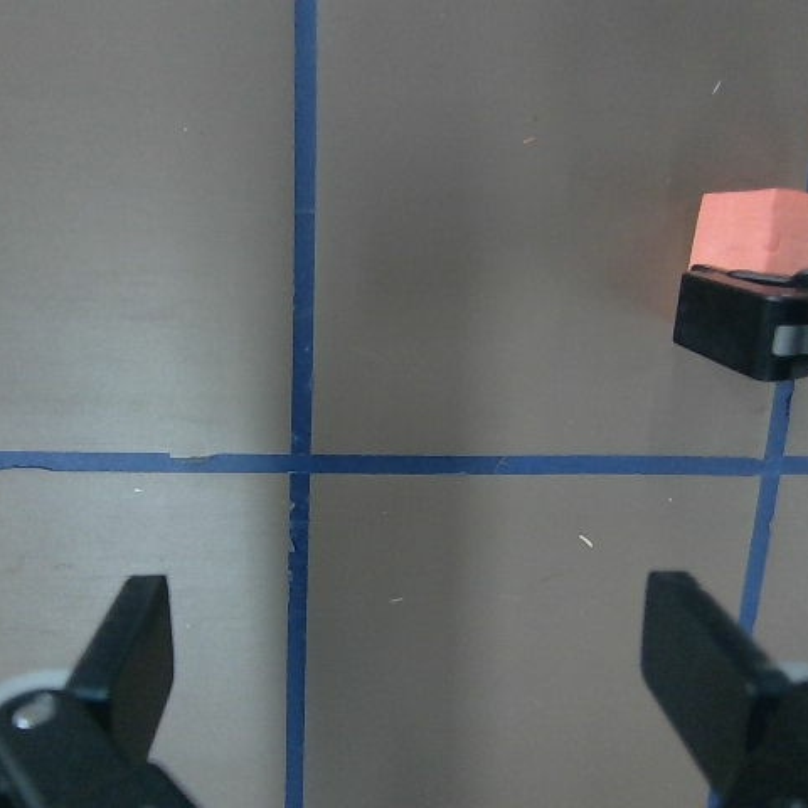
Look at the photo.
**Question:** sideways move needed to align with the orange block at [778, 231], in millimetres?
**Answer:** 155 mm to the right

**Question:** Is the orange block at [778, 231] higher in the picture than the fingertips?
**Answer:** yes

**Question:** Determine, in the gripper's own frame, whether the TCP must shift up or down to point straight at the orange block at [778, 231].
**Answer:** up

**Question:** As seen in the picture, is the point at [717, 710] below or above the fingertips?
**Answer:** below

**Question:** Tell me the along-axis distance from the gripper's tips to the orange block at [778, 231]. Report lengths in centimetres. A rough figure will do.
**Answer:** 17 cm

